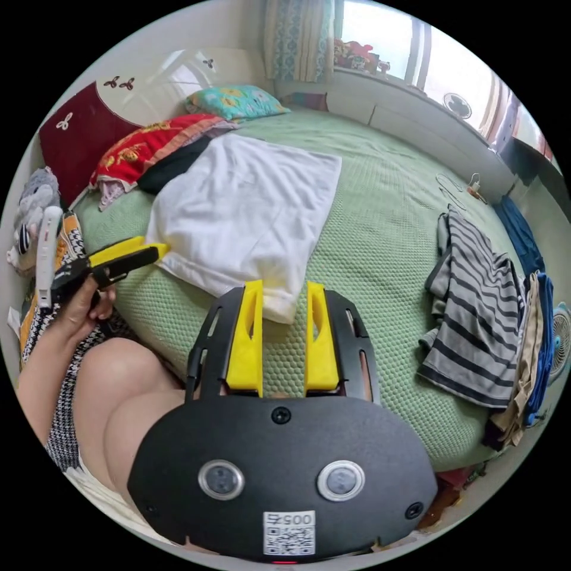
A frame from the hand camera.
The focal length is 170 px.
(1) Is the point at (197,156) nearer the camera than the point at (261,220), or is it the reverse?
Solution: point at (261,220)
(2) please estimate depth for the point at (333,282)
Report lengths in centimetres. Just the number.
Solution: 17.9
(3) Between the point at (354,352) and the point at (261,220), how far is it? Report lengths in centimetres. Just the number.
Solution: 18.8
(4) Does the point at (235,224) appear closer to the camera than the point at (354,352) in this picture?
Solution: No.
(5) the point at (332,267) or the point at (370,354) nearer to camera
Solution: point at (370,354)
